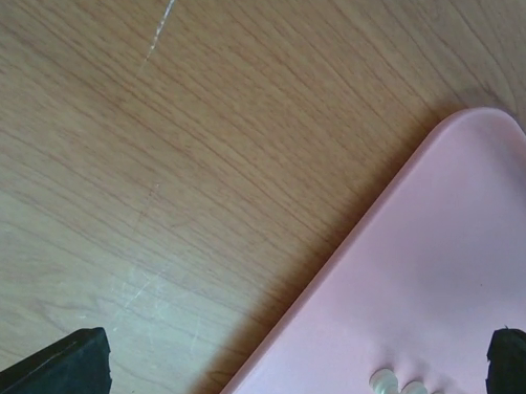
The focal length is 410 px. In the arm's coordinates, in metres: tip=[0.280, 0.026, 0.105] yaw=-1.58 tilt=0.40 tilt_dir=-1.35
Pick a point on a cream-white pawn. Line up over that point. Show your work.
Cream-white pawn: at (381, 381)
Where the gripper would land: (217, 219)
Offset right in the image ≈ 0.086 m
Offset up in the image ≈ -0.113 m
Image right, in the arm's axes = (cos(yaw), sin(yaw)) = (cos(-1.58), sin(-1.58)) = (-0.009, -1.000)
Image up, in the arm's axes = (-sin(yaw), cos(yaw)) = (1.000, -0.009)
Move = offset right × image right + offset up × image up = 0.086 × (-0.009, -1.000) + (-0.113) × (1.000, -0.009) = (-0.114, -0.085) m
Goal = tip + move = (0.280, 0.026) + (-0.114, -0.085) = (0.166, -0.059) m
Length of the move = √((-0.114)² + (-0.085)²) = 0.142 m
Lined up to begin with (within 0.02 m)? 0.142 ≥ 0.02, so no
